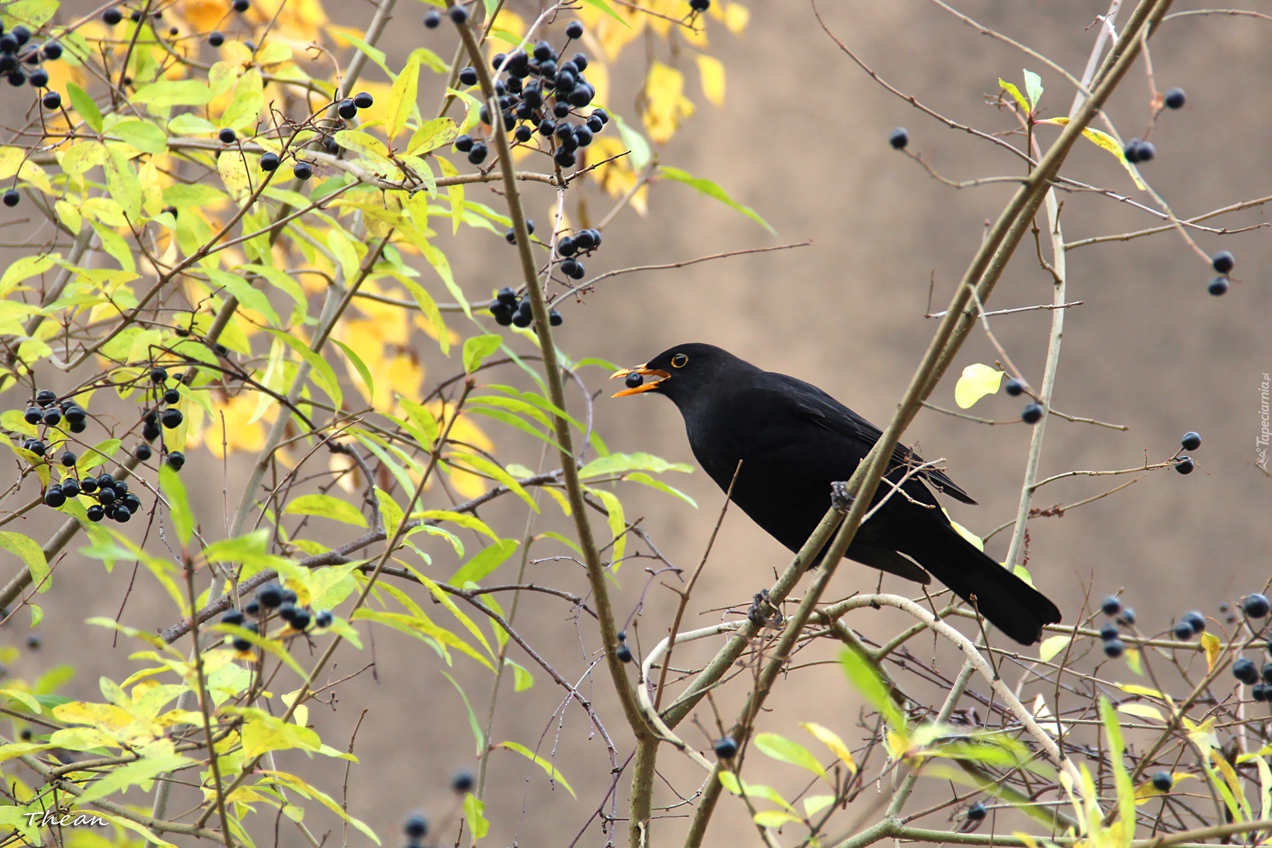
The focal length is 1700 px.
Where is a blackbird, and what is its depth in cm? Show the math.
Position in the image: (819, 458)
Opposite edges: (648, 363), (1052, 622)
Apparent size = sqrt((1052 - 648)^2 + (622 - 363)^2) = 480 px
True size: about 15.0 cm
Distance = focal length * true size / apparent size = 1700 * 15.0 / 480 = 53.1 cm
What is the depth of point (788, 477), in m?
0.527
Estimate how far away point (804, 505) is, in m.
0.530
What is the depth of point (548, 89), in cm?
36.8
